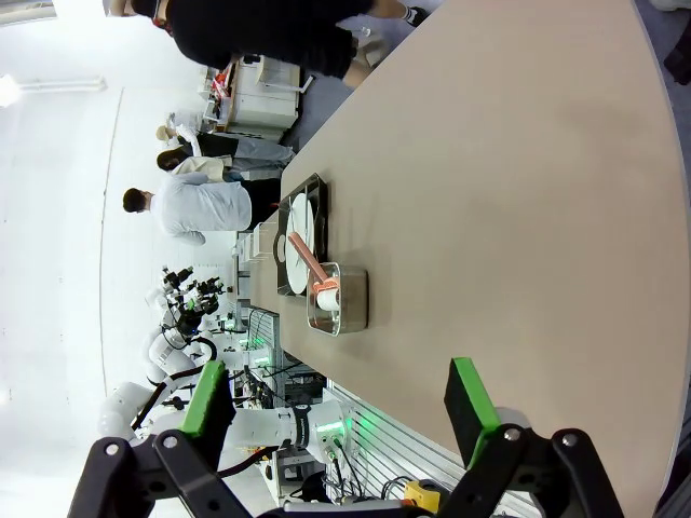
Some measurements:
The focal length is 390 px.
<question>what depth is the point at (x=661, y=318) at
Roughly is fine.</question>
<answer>Depth: 22 centimeters.</answer>
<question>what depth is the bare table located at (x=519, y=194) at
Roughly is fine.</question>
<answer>Depth: 36 centimeters.</answer>
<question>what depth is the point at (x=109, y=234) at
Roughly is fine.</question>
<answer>Depth: 418 centimeters.</answer>
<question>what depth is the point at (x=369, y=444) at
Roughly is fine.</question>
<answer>Depth: 95 centimeters.</answer>
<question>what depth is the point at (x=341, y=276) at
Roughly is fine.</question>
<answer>Depth: 63 centimeters.</answer>
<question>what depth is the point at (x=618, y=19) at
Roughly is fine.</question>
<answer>Depth: 23 centimeters.</answer>
